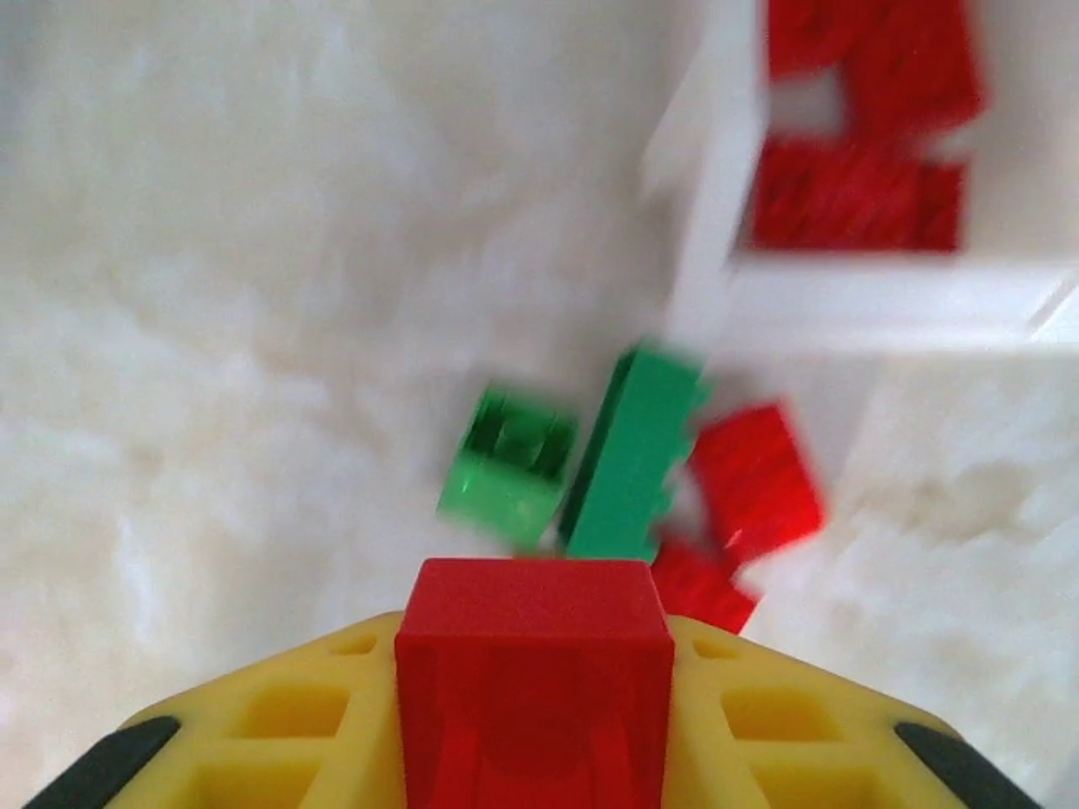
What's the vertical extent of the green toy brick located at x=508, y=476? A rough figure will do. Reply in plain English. I'd say 32 mm.
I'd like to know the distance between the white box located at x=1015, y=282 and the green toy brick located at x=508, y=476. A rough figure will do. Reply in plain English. Looks like 145 mm.
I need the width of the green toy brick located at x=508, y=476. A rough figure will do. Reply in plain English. Approximately 32 mm.
